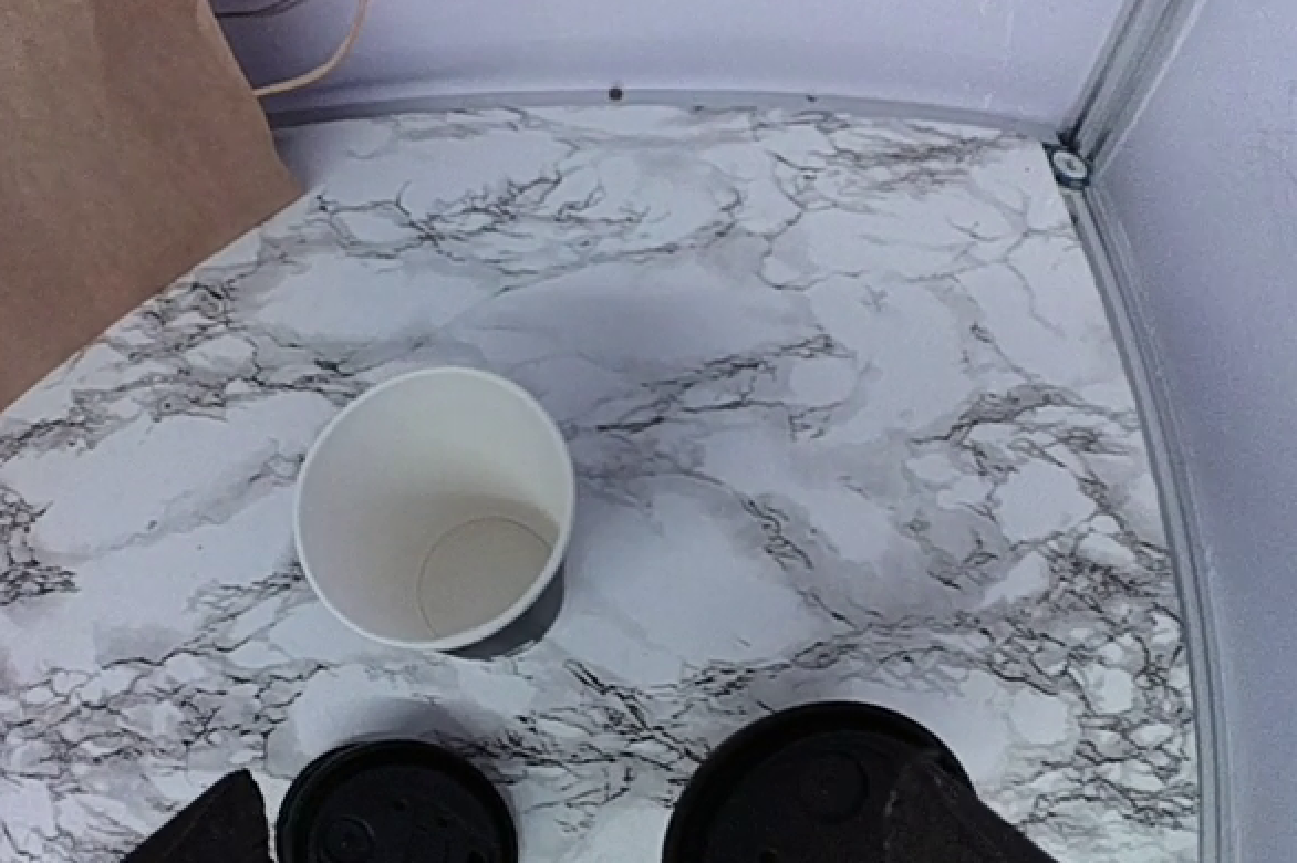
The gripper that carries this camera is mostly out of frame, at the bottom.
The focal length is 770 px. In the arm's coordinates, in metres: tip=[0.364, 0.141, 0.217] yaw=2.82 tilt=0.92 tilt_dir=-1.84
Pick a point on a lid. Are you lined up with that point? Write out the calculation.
Lid: at (395, 839)
Where the gripper would land if lowered straight down: (611, 804)
Gap right in the image ≈ -0.078 m
Gap up in the image ≈ -0.013 m
Image right, in the arm's axes = (cos(yaw), sin(yaw)) = (cos(2.82), sin(2.82)) = (-0.949, 0.316)
Image up, in the arm's axes = (-sin(yaw), cos(yaw)) = (-0.316, -0.949)
Move = gap right × image right + gap up × image up = -0.078 × (-0.949, 0.316) + (-0.013) × (-0.316, -0.949) = (0.078, -0.012) m
New position = tip + move = (0.364, 0.141) + (0.078, -0.012) = (0.442, 0.129) m
Length of the move = √(0.078² + (-0.012)²) = 0.079 m
Lined up (within 0.02 m)? 0.079 ≥ 0.02, so no
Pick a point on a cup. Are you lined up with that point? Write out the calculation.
Cup: at (434, 496)
Where the gripper would land if lowered straight down: (611, 804)
Gap right in the image ≈ -0.066 m
Gap up in the image ≈ 0.119 m
Image right, in the arm's axes = (cos(yaw), sin(yaw)) = (cos(2.82), sin(2.82)) = (-0.949, 0.316)
Image up, in the arm's axes = (-sin(yaw), cos(yaw)) = (-0.316, -0.949)
Move = gap right × image right + gap up × image up = -0.066 × (-0.949, 0.316) + 0.119 × (-0.316, -0.949) = (0.025, -0.134) m
New position = tip + move = (0.364, 0.141) + (0.025, -0.134) = (0.389, 0.007) m
Length of the move = √(0.025² + (-0.134)²) = 0.136 m
Lined up (within 0.02 m)? 0.136 ≥ 0.02, so no
